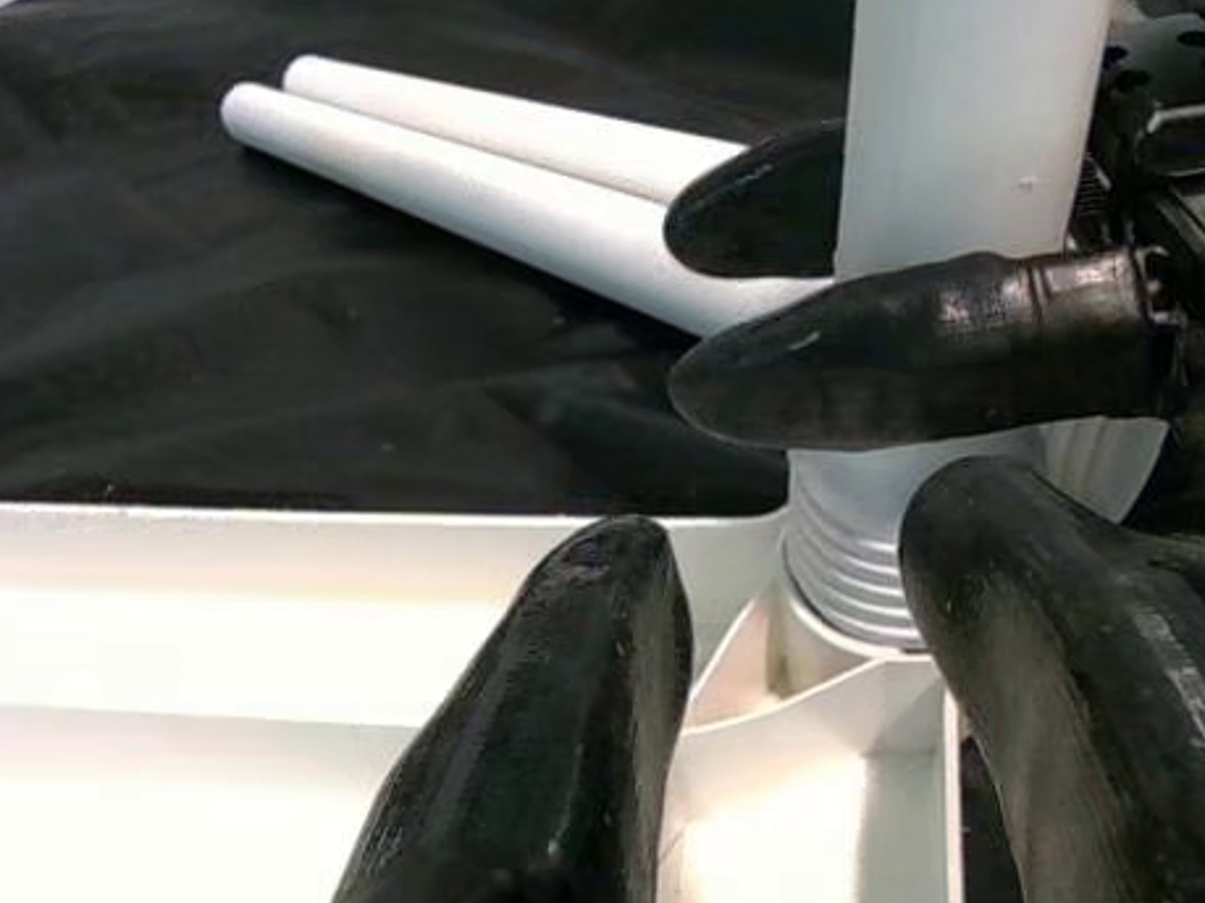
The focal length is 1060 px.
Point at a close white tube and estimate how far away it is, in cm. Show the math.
Pixel: (586, 234)
Opposite edges: (496, 251), (531, 166)
Size in pixels = sqrt((531 - 496)**2 + (251 - 166)**2) = 92 px
True size ~ 2.9 cm
Depth = focal length * true size / size in pixels = 1060 * 2.9 / 92 = 33.4 cm
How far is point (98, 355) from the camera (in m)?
0.303
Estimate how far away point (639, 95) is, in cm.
38.9
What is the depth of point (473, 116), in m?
0.364
